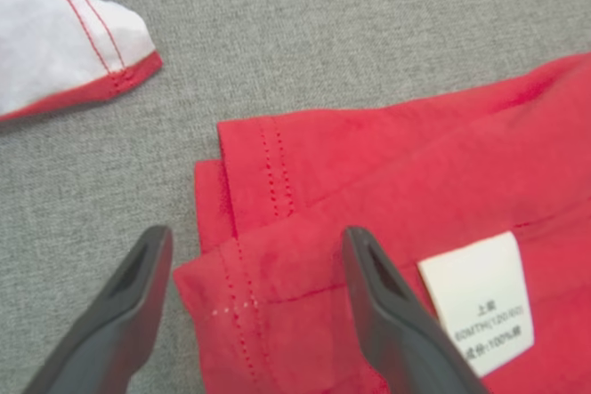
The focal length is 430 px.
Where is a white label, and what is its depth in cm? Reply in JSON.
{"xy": [480, 301], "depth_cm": 10.9}
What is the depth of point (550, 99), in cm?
12.3
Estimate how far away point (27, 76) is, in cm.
12.9
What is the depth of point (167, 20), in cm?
15.6
